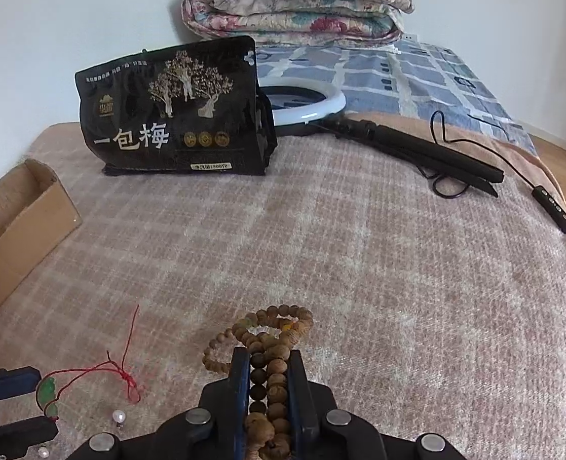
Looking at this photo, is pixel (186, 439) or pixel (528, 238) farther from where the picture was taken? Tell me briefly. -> Of pixel (186, 439) and pixel (528, 238), the more remote from the camera is pixel (528, 238).
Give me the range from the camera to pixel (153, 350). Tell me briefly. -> The camera sees pixel (153, 350) at a depth of 7.6 in.
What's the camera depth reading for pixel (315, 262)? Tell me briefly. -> The estimated depth of pixel (315, 262) from the camera is 9.5 in.
